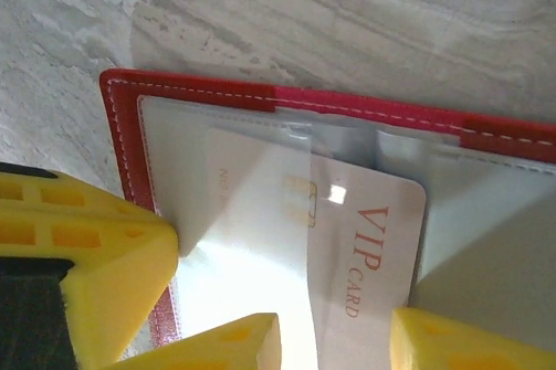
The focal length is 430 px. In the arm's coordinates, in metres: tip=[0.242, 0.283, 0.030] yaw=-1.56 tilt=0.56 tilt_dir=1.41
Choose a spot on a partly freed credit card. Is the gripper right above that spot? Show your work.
Partly freed credit card: at (363, 244)
Spot straight below the gripper: (356, 305)
Gap right in the image ≈ 0.002 m
Gap up in the image ≈ 0.017 m
Image right, in the arm's axes = (cos(yaw), sin(yaw)) = (cos(-1.56), sin(-1.56)) = (0.011, -1.000)
Image up, in the arm's axes = (-sin(yaw), cos(yaw)) = (1.000, 0.011)
Move = gap right × image right + gap up × image up = 0.002 × (0.011, -1.000) + 0.017 × (1.000, 0.011) = (0.017, -0.002) m
New position = tip + move = (0.242, 0.283) + (0.017, -0.002) = (0.259, 0.281) m
Length of the move = √(0.017² + (-0.002)²) = 0.017 m
Lined up (within 0.02 m)? 0.017 < 0.02, so yes
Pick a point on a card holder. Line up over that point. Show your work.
Card holder: at (125, 123)
Spot straight below the gripper: (356, 305)
Gap right in the image ≈ -0.073 m
Gap up in the image ≈ 0.037 m
Image right, in the arm's axes = (cos(yaw), sin(yaw)) = (cos(-1.56), sin(-1.56)) = (0.011, -1.000)
Image up, in the arm's axes = (-sin(yaw), cos(yaw)) = (1.000, 0.011)
Move = gap right × image right + gap up × image up = -0.073 × (0.011, -1.000) + 0.037 × (1.000, 0.011) = (0.036, 0.073) m
New position = tip + move = (0.242, 0.283) + (0.036, 0.073) = (0.278, 0.356) m
Length of the move = √(0.036² + 0.073²) = 0.081 m
Lined up before moving (within 0.02 m)? 0.081 ≥ 0.02, so no
